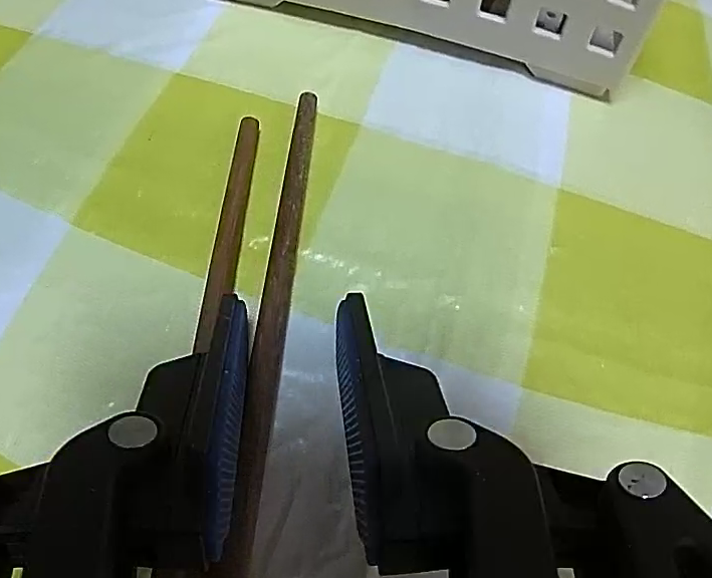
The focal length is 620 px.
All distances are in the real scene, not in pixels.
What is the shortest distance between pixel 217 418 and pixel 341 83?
0.11 m

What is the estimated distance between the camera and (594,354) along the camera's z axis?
0.14m

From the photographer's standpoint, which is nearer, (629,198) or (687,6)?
(629,198)

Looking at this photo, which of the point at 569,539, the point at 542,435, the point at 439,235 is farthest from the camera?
the point at 439,235

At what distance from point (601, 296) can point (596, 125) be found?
0.06m

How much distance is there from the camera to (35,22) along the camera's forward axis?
17.4 centimetres

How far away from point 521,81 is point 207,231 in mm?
104

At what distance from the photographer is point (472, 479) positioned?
0.07 m

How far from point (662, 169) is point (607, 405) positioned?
7.6 cm

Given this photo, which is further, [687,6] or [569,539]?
[687,6]

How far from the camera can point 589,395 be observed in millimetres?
135

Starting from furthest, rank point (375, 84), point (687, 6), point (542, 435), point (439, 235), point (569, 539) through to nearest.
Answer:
point (687, 6)
point (375, 84)
point (439, 235)
point (542, 435)
point (569, 539)

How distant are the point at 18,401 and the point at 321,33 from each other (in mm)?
137

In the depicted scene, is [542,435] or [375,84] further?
[375,84]

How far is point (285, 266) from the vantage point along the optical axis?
5.57 inches

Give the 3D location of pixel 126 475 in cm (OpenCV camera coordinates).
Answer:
(-2.9, 2.5, 7.4)

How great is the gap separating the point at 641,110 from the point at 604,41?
0.03 meters

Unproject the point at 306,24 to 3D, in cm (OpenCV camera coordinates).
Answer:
(-1.5, -8.2, 18.1)

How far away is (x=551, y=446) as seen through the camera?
5.07 inches

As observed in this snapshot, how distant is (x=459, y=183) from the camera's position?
0.16 m

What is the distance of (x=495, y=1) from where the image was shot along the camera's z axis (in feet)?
0.52

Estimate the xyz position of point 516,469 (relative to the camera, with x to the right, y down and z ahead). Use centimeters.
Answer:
(2.1, 2.4, 7.6)

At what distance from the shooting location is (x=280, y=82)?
6.63 inches
